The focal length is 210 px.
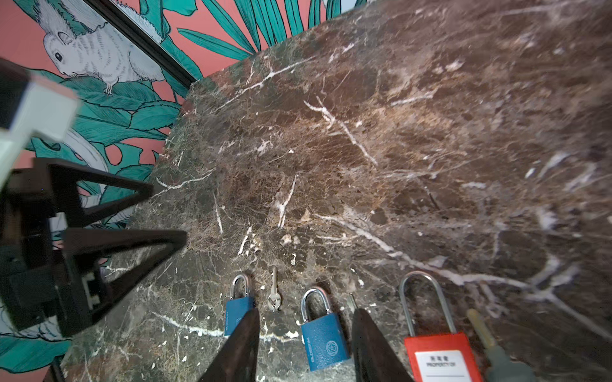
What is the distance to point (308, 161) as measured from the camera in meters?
0.29

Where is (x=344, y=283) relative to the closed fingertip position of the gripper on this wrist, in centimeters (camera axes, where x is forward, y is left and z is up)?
(11.4, -4.0, -2.7)

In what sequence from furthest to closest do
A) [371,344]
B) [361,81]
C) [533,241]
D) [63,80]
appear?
[63,80] → [361,81] → [533,241] → [371,344]

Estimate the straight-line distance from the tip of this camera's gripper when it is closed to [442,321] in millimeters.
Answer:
130

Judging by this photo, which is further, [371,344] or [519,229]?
[519,229]

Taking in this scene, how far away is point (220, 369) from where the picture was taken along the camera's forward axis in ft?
0.20

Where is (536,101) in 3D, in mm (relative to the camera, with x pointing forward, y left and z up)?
(179, -194, 76)

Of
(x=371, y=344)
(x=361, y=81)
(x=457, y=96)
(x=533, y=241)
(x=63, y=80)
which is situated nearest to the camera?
(x=371, y=344)

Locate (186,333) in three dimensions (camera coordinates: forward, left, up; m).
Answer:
(0.292, 0.160, -0.173)

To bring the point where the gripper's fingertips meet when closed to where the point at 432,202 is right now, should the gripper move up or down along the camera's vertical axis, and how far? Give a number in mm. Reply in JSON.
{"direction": "up", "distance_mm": 47}

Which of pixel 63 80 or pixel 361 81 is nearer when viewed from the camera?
pixel 361 81

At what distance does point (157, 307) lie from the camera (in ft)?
1.14

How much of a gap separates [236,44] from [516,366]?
2.183ft

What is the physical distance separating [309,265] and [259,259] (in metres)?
0.07

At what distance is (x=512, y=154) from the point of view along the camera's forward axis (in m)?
0.17

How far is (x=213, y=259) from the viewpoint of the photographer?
31.6cm

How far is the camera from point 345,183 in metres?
0.25

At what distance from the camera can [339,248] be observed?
223 millimetres

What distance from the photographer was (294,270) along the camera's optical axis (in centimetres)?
24.1

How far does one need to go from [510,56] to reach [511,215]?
0.486ft

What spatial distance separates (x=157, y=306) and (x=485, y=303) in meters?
0.43

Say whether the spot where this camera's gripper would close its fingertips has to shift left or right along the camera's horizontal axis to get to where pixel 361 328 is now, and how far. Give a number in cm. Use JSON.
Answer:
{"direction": "right", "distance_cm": 2.1}

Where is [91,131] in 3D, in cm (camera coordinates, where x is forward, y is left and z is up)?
(50.4, 49.9, 14.8)

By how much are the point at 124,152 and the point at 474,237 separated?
2.386 ft

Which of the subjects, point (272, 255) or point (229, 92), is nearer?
point (272, 255)

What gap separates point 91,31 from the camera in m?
0.50

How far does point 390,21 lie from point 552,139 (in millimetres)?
244
